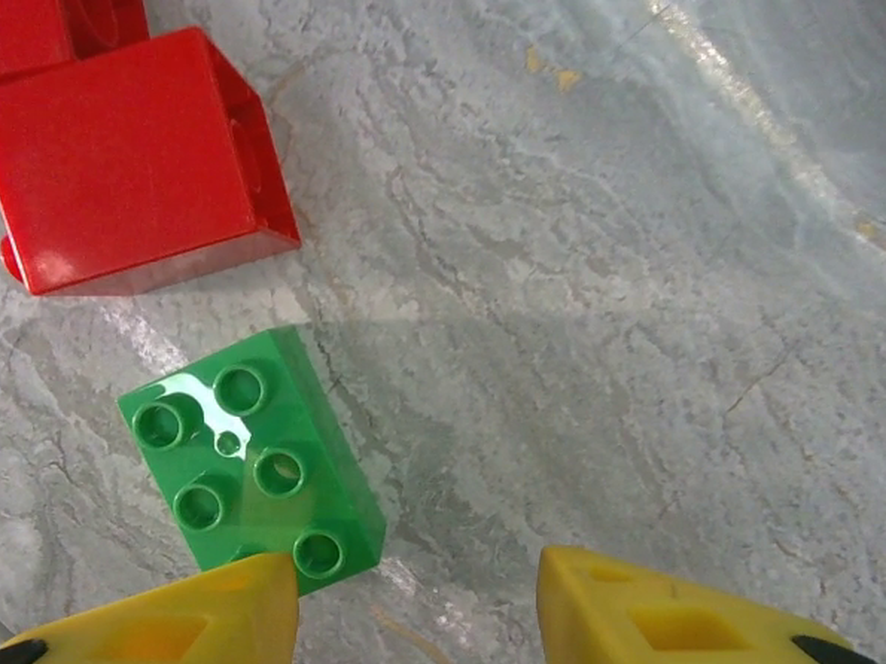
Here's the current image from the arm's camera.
To tow the green brick at (253, 469) further from the centre of the photo, which side of it should the rope be tied to, left or right?
Left
To protect a centred gripper from the green brick at (253, 469), on which side should a bumper pad go, right or left?
Left
To bring the red brick at (127, 157) within the gripper's grasp, should the gripper travel toward the camera image's right side?
No
Would someone who claims the red brick at (127, 157) lies left of the image centre be mistaken?
No
